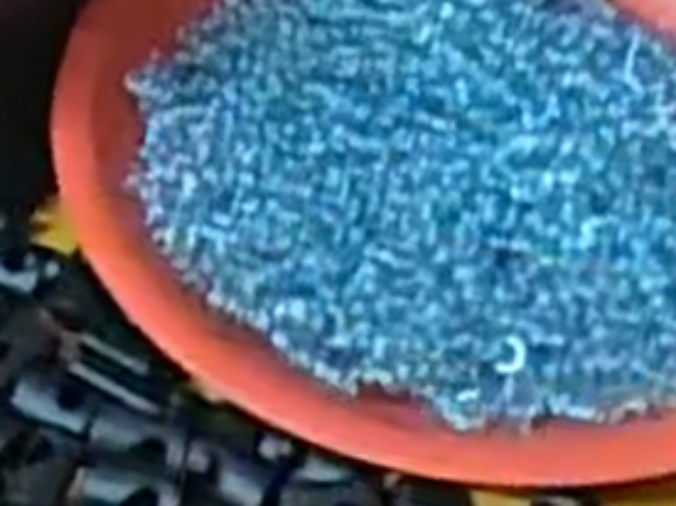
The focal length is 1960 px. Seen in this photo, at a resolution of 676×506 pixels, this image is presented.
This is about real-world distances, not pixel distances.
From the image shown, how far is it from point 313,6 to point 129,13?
47mm

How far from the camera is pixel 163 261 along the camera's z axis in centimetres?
40.5

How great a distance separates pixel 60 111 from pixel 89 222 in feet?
0.124

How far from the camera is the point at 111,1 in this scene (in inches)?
18.35

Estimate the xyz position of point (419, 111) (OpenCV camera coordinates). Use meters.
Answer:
(0.018, -0.031, 0.426)

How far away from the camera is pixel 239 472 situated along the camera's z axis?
39.2cm

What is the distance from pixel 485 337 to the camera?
15.62 inches

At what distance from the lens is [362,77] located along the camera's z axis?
433 millimetres

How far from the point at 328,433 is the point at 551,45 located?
108mm

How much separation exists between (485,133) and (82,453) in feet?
0.357

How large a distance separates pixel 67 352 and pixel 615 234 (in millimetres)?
117

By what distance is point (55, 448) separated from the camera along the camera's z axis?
39.4 cm

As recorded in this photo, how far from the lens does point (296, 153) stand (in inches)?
16.62

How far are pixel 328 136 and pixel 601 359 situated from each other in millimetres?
78

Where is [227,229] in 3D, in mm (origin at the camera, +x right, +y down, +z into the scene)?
(-23, -5, 410)

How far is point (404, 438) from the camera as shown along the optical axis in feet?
1.234

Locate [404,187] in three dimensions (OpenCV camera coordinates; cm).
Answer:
(1.4, -1.4, 41.5)

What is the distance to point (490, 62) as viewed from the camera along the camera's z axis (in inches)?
16.81
